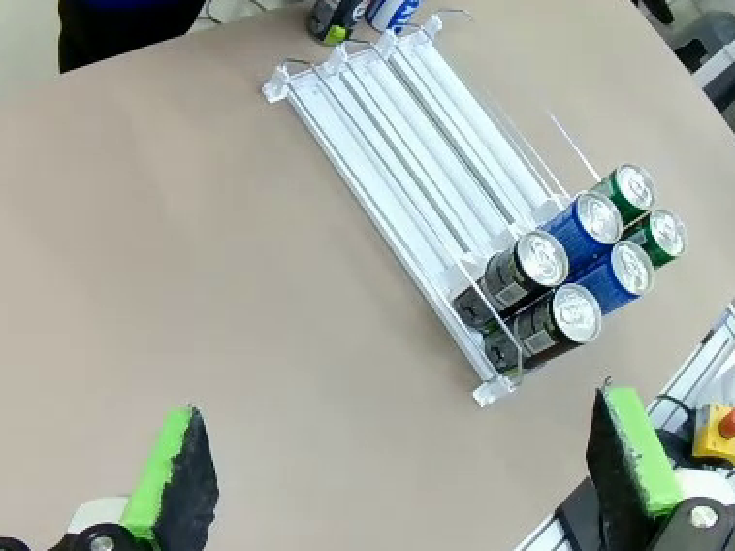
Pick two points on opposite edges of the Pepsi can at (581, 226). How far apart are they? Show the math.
Real span ≈ 5.2 cm
Edge pixels: (566, 208), (604, 252)
Span in pixels = √((604 − 566)² + (252 − 208)²) = 58 px
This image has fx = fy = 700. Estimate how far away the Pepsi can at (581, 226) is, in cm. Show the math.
Distance = focal length × real span / span in pixels = 700 × 5.2 / 58 = 62.8 cm
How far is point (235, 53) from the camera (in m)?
0.699
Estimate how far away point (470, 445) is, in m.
0.613
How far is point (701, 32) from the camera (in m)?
2.357
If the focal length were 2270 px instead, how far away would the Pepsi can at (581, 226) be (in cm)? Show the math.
Distance = focal length × real span / span in pixels = 2270 × 5.2 / 58 = 203.5 cm
